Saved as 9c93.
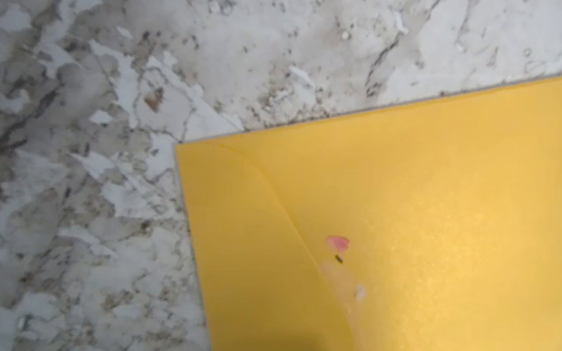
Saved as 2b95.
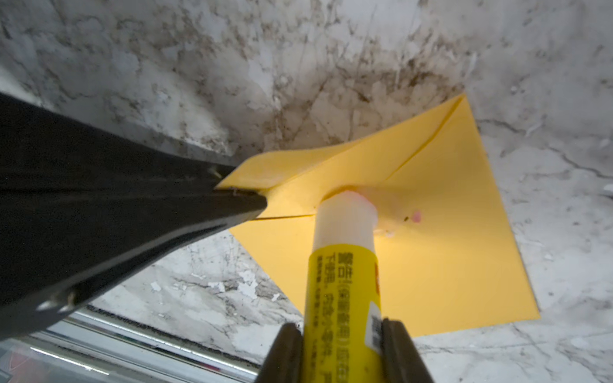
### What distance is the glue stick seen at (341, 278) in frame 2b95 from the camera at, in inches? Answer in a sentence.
The distance from the camera to the glue stick seen at (341, 278) in frame 2b95 is 3.0 inches.

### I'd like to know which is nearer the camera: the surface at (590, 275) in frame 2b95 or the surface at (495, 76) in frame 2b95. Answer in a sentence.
Of the surface at (590, 275) in frame 2b95 and the surface at (495, 76) in frame 2b95, the shallower in depth is the surface at (495, 76) in frame 2b95.

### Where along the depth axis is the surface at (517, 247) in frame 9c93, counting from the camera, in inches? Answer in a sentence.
From where the picture was taken, the surface at (517, 247) in frame 9c93 is about 4.2 inches away.

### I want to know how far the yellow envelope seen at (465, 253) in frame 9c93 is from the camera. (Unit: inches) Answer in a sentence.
The yellow envelope seen at (465, 253) in frame 9c93 sits 4.2 inches from the camera.

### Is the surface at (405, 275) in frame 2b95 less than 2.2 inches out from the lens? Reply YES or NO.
NO.

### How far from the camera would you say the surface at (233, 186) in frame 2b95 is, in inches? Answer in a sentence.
The camera depth at the surface at (233, 186) in frame 2b95 is 3.9 inches.

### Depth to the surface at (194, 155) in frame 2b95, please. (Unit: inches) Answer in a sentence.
The distance from the camera to the surface at (194, 155) in frame 2b95 is 4.9 inches.

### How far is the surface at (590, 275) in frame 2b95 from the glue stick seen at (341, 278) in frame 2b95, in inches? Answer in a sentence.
The surface at (590, 275) in frame 2b95 and the glue stick seen at (341, 278) in frame 2b95 are 4.5 inches apart.

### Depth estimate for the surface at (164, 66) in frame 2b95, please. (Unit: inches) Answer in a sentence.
Relative to the camera, the surface at (164, 66) in frame 2b95 sits at a depth of 4.2 inches.

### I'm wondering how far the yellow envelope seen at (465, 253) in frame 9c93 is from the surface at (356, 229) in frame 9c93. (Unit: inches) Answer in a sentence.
The vector from the surface at (356, 229) in frame 9c93 to the yellow envelope seen at (465, 253) in frame 9c93 has a length of 1.2 inches.

